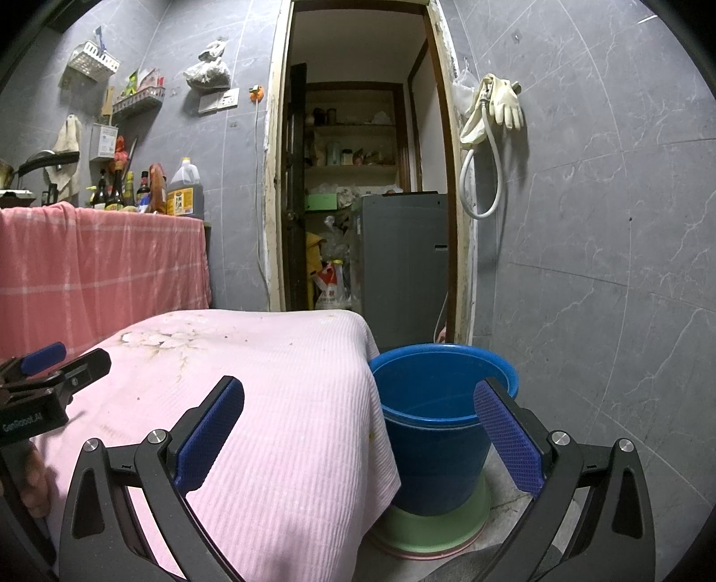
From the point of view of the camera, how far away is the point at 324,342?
34.6 cm

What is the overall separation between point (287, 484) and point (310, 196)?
2.02 meters

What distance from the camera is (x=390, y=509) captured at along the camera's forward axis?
414mm

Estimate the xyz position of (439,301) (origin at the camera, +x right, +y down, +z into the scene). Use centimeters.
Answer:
(43.5, 1.7, 137.4)

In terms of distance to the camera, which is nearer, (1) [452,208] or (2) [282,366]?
(2) [282,366]

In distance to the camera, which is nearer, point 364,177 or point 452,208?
point 452,208

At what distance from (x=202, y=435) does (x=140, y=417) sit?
17.4cm

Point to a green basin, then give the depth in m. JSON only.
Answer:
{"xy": [436, 523], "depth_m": 0.373}

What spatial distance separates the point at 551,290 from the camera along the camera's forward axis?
2.113 feet

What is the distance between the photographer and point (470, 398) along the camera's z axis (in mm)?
508

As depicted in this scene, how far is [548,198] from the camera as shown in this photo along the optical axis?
1.996 feet

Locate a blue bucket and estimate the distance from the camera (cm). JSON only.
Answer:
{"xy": [441, 424], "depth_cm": 30.3}

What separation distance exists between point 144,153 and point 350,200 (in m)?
1.52

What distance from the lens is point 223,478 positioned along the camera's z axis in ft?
0.45

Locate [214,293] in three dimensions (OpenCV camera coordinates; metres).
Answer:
(-0.515, -0.019, 0.913)

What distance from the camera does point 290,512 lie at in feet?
0.41

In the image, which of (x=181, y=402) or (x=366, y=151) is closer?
(x=181, y=402)

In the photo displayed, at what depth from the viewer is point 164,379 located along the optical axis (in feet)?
0.74

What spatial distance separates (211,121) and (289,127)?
92.3cm

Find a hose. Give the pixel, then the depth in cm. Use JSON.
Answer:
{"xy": [487, 129], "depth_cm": 71.2}
